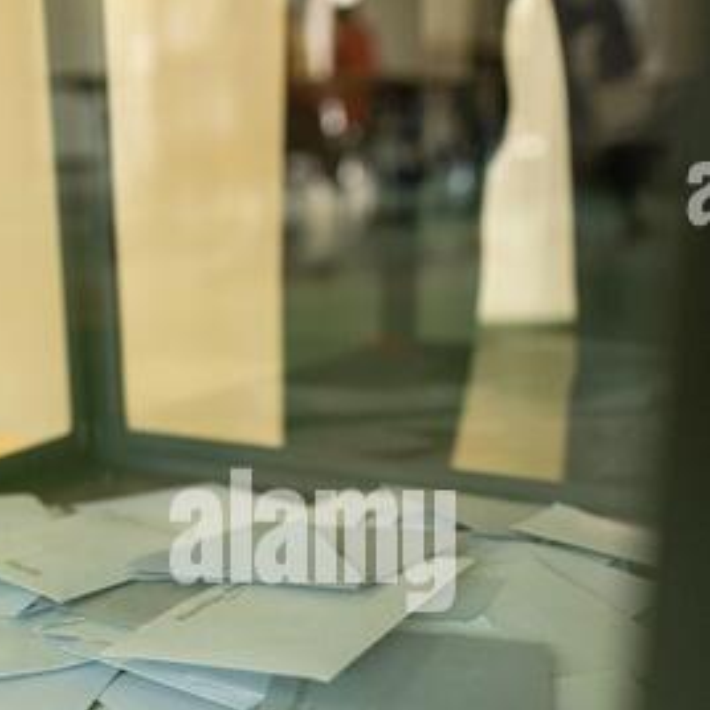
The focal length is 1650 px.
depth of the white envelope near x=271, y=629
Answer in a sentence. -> The range from the camera to the white envelope near x=271, y=629 is 651 millimeters.
